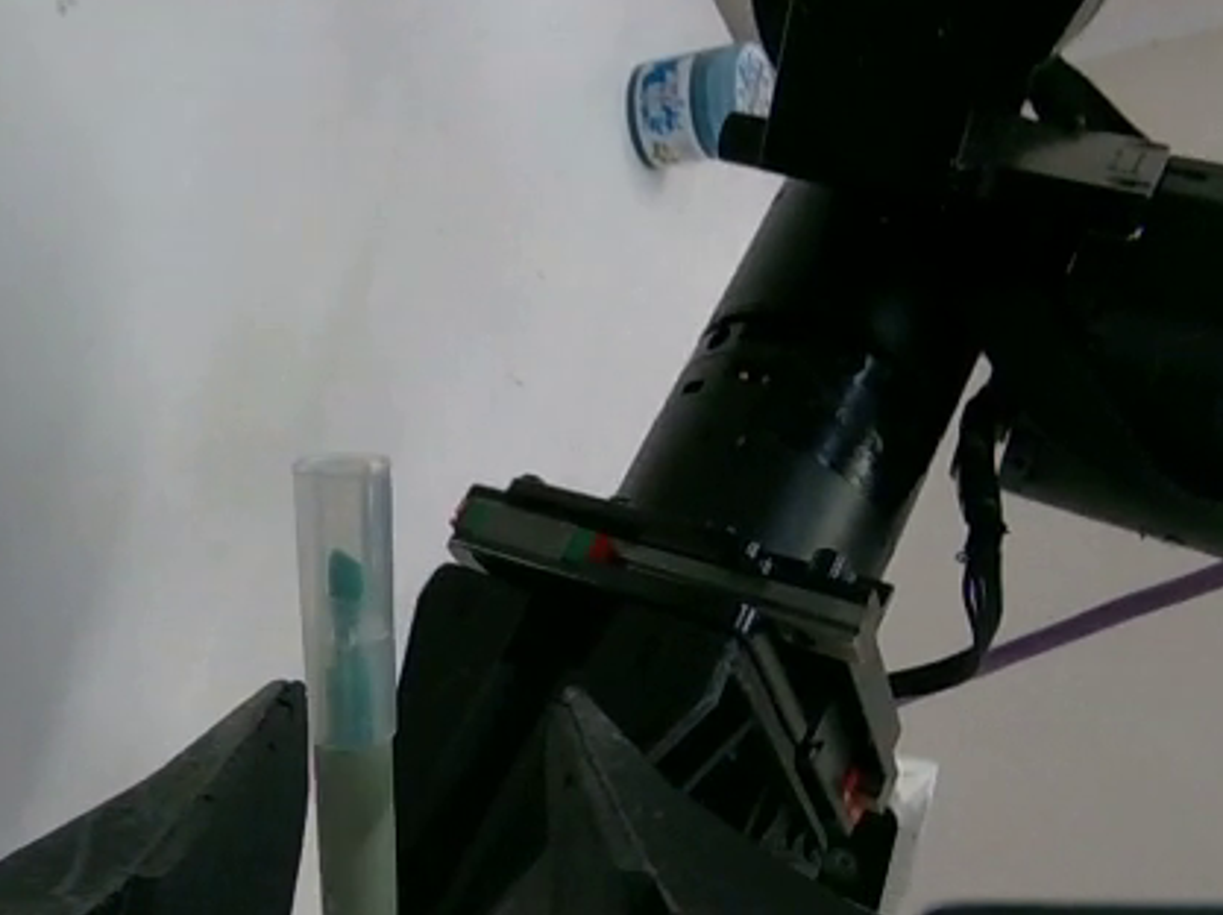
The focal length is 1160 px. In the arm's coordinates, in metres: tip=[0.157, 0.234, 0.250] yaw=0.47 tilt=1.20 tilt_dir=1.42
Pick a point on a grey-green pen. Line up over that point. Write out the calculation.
Grey-green pen: pixel (341, 494)
Going straight down, the gripper lands at: (378, 703)
Gap right in the picture ≈ -0.010 m
Gap up in the picture ≈ 0.027 m
Picture right, in the arm's axes = (cos(yaw), sin(yaw)) = (cos(0.47), sin(0.47)) = (0.892, 0.453)
Picture up, in the arm's axes = (-sin(yaw), cos(yaw)) = (-0.453, 0.892)
Move = gap right × picture right + gap up × picture up = -0.010 × (0.892, 0.453) + 0.027 × (-0.453, 0.892) = (-0.021, 0.020) m
Goal = tip + move = (0.157, 0.234) + (-0.021, 0.020) = (0.136, 0.254) m
Distance to move = √((-0.021)² + 0.020²) = 0.029 m
Lined up before the move (within 0.02 m)? 0.029 ≥ 0.02, so no
